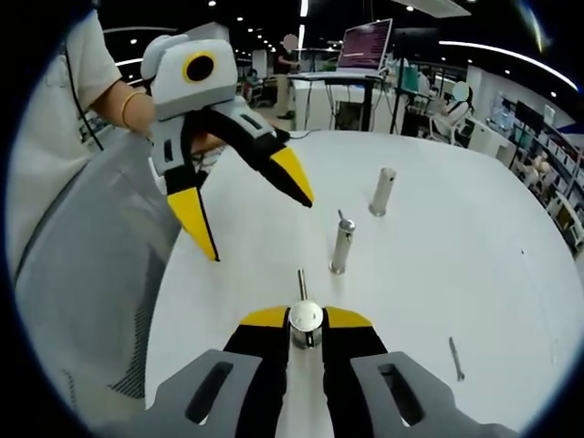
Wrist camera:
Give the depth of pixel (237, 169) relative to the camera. Somewhere near 0.346 m.
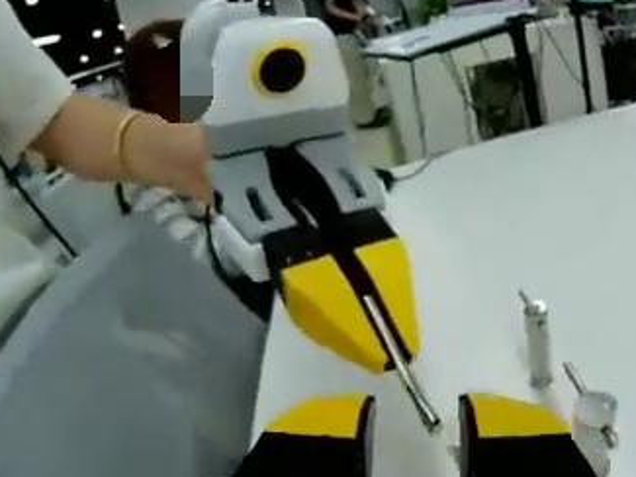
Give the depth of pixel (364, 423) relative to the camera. Somewhere near 0.094 m.
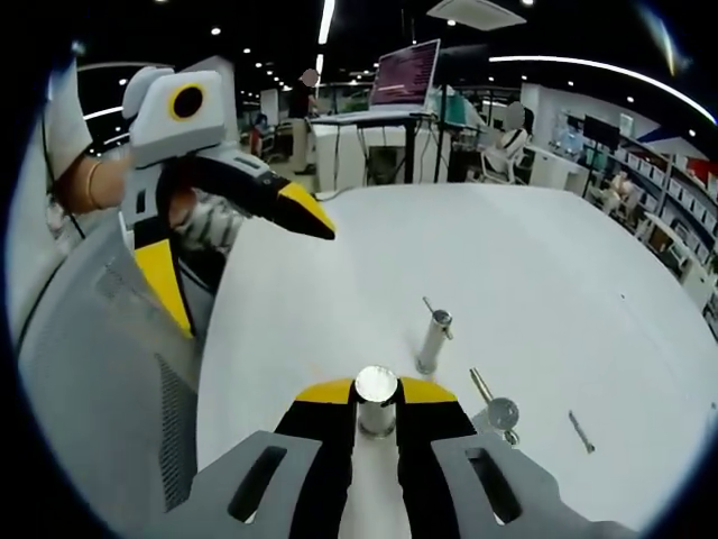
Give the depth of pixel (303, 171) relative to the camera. Somewhere near 3.427 m.
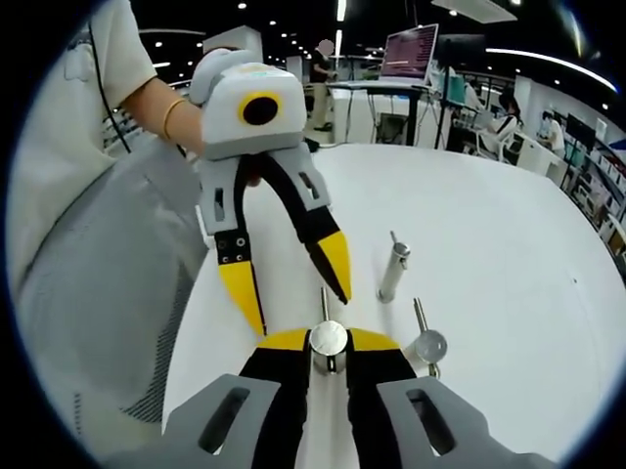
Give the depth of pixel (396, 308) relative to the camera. Somewhere near 0.172 m.
